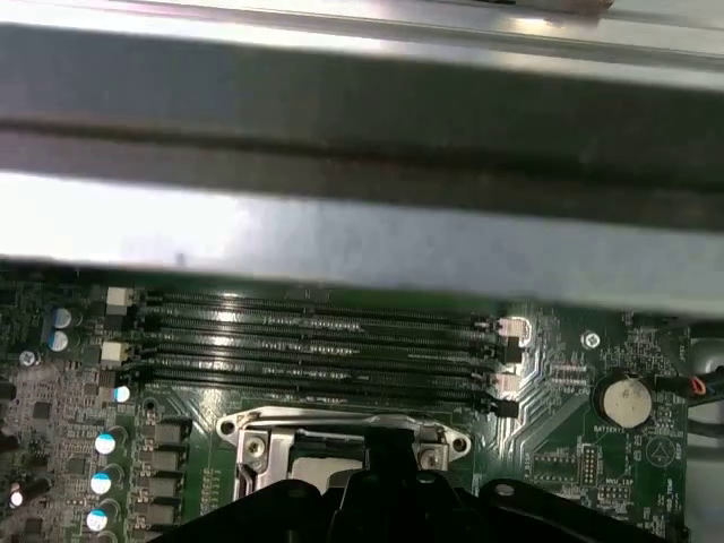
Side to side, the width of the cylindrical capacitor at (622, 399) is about 23mm.
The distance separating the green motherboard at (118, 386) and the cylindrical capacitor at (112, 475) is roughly 41mm.
